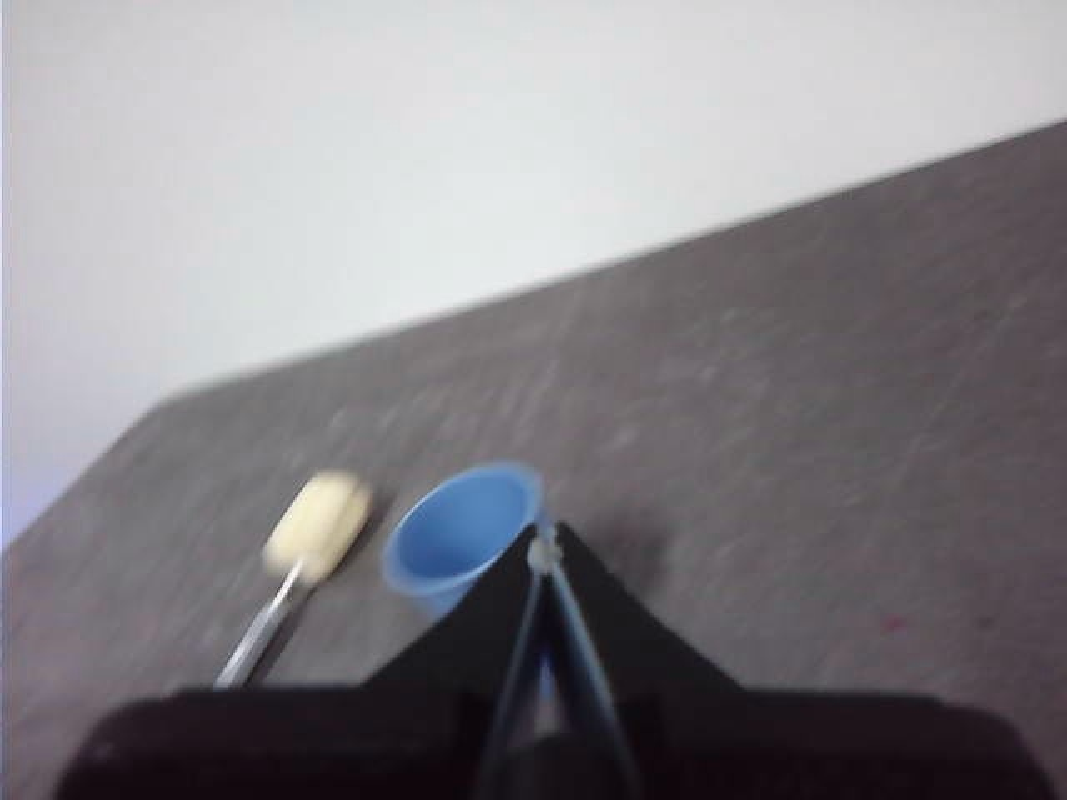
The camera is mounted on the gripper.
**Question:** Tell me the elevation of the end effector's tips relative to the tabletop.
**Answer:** The drop is 9.2 inches.

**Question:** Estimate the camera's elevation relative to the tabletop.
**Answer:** It's 12.6 inches up.

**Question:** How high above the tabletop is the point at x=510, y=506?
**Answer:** It's 3.3 inches up.

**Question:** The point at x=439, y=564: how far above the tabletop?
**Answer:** Its height is 3.1 inches.

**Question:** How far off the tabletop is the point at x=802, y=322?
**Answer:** Its height is 0.0 inches.

